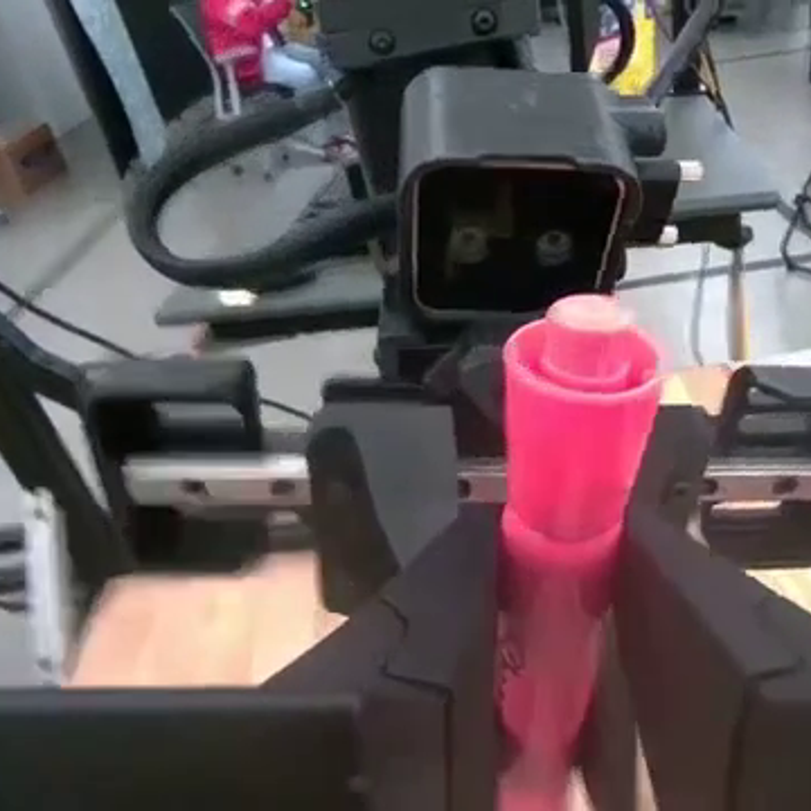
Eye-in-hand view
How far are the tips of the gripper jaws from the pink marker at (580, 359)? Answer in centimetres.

About 3.4 cm.

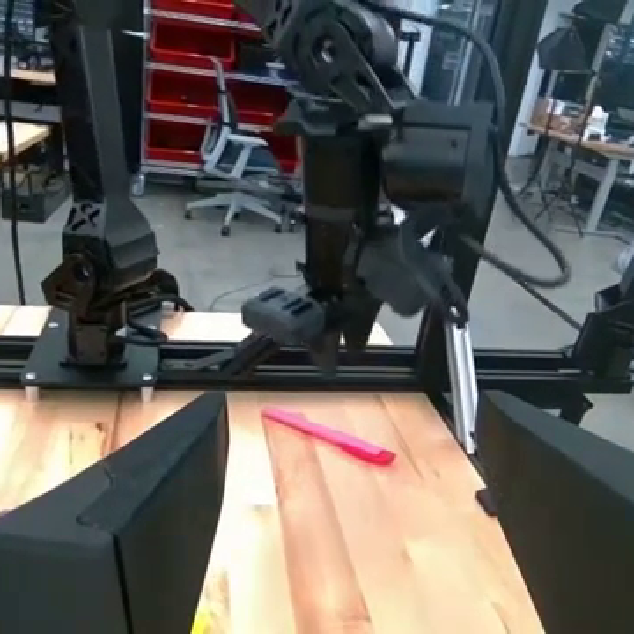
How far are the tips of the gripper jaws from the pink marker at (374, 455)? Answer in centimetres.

About 43.6 cm.

